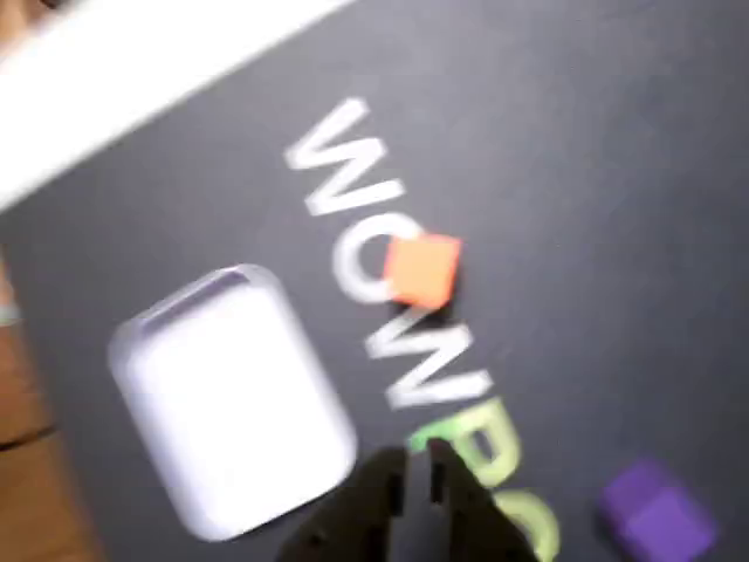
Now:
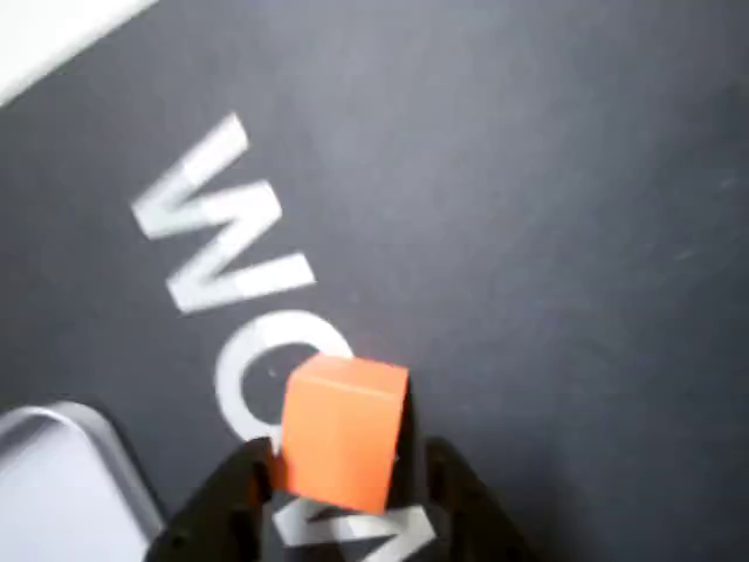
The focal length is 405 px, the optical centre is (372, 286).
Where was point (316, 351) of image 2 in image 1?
[399, 238]
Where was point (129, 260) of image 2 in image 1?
[280, 183]
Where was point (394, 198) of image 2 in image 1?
[456, 144]
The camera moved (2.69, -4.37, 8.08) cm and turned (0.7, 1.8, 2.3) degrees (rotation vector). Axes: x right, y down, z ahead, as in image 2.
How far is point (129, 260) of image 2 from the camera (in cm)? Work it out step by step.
Match in image 1: (280, 183)
Lens distortion: small
Without the rotation = (280, 183) rotated by (-0.7, -1.8, -2.3) degrees = (263, 192)
Shift in x = 263 - 129 = 134 px
Pixels from centre = 263 - 372 = -109 px
Depth = (focal length * move right - pixels from centre * move ahead) / shift = (405 * 2.69 - (-109) * 8.08) / 134 = (1089.45 - (-880.72)) / 134 = 1970.17 / 134 = 14.7 cm
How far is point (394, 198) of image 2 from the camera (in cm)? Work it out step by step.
Match in image 1: (456, 144)
Lens distortion: small
Without the rotation = (456, 144) rotated by (-0.7, -1.8, -2.3) degrees = (437, 147)
Shift in y = 147 - 198 = -51 px
Pixels from centre = 147 - 286 = -139 px
Depth = (focal length * move down - pixels from centre * move ahead) / shift = (405 * (-4.37) - (-139) * 8.08) / (-51) = (-1769.85 - (-1123.12)) / (-51) = -646.73 / (-51) = 12.7 cm
